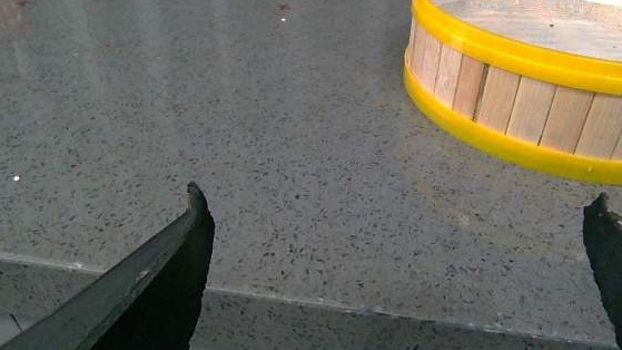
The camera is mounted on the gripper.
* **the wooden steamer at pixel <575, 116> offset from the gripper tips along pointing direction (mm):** 115
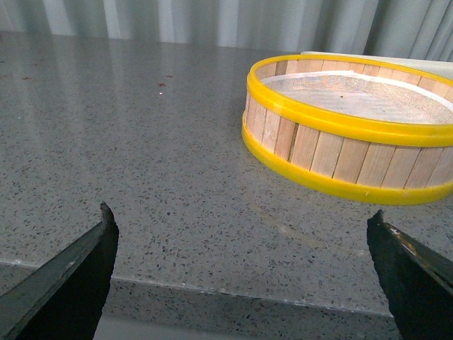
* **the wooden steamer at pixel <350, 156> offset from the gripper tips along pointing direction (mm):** 116
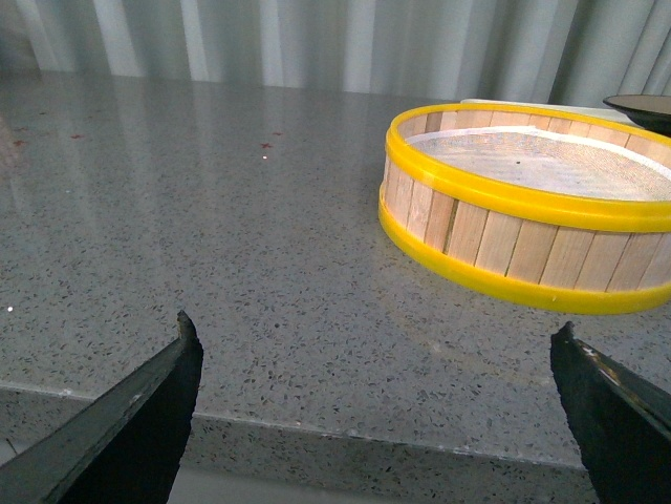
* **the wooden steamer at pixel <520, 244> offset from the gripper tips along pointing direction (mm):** 118
